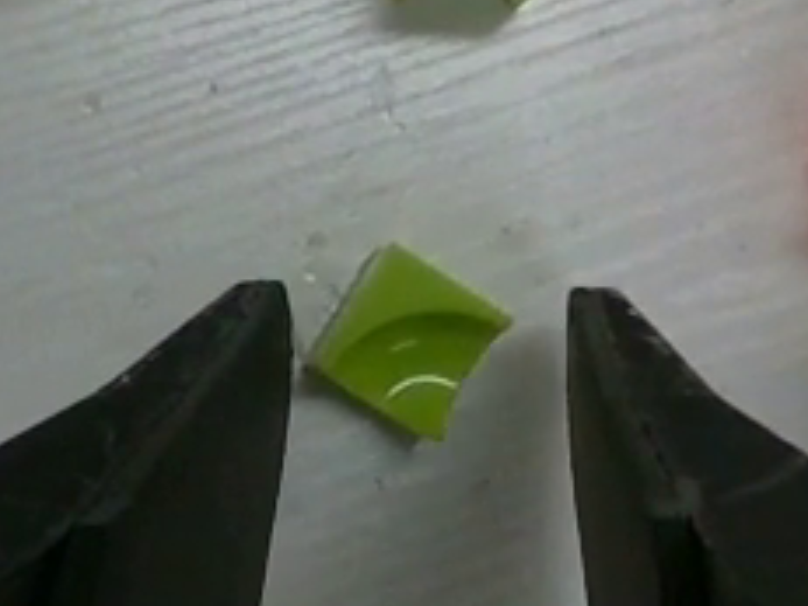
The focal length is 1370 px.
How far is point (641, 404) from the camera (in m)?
0.105
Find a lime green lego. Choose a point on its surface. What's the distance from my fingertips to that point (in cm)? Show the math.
Where the fingertips would meet: at (444, 316), depth ≈ 14.9 cm
Lime green lego: at (407, 338), depth ≈ 14.9 cm
Ahead = object depth - fingertip depth = 14.9 - 14.9 = 0.0 cm
Right of the fingertips ≈ -0.4 cm
Down from the fingertips ≈ 0.2 cm
Distance = √(ahead² + right² + down²) = √(0.0² + (-0.4)² + 0.2²) = 0.4 cm
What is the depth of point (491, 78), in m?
0.164
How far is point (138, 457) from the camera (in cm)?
9.4
